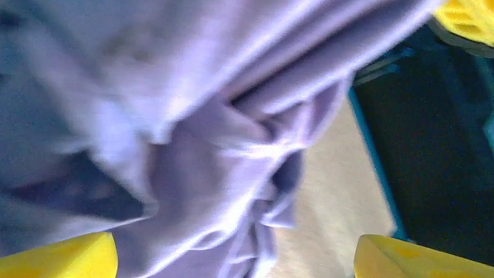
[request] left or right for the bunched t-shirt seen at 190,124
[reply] left
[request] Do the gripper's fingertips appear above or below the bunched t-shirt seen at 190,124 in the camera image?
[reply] below
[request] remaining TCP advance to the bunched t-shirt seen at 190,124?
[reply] 5.8 centimetres
